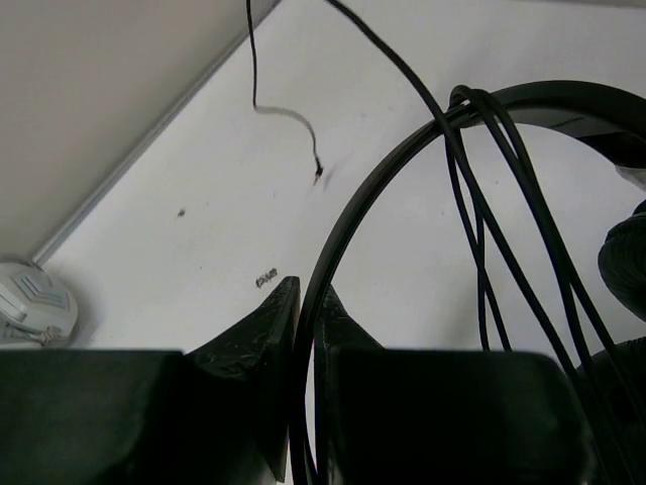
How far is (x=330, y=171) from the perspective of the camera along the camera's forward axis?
19.92 inches

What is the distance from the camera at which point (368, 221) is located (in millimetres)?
455

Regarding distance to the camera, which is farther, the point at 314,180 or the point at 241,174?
the point at 241,174

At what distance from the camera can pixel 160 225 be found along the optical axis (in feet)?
1.73

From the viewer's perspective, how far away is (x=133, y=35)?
0.58 meters

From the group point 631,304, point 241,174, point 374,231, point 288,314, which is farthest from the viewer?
point 241,174

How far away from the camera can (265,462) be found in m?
0.07

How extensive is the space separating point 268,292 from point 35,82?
40.5 centimetres

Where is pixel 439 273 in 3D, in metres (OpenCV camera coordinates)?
(0.119, 0.028, 0.405)

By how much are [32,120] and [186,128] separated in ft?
0.65

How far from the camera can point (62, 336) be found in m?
0.43

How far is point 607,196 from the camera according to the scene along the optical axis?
405 millimetres

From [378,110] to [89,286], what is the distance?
444mm

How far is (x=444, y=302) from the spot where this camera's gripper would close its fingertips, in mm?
273

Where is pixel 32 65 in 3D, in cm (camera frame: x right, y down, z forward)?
(-36.3, -22.6, 49.0)

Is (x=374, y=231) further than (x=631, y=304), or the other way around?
(x=374, y=231)

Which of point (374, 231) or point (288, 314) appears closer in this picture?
point (288, 314)

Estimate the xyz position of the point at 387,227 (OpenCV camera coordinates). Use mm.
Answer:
(72, -21, 446)

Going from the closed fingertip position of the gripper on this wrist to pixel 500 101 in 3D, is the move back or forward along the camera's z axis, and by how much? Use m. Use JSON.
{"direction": "back", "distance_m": 0.036}

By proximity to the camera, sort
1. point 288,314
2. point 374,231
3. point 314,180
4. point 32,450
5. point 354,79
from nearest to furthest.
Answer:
1. point 32,450
2. point 288,314
3. point 374,231
4. point 314,180
5. point 354,79

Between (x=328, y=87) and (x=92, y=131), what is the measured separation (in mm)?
357

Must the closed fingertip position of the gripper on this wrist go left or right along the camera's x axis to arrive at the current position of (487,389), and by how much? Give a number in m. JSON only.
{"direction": "right", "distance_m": 0.020}

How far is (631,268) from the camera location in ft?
0.47

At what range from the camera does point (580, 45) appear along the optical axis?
20.29 inches

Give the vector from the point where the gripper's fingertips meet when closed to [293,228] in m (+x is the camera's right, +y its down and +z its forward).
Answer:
(-0.029, -0.037, 0.325)

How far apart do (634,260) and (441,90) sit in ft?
1.47

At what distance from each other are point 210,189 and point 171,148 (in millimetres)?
124
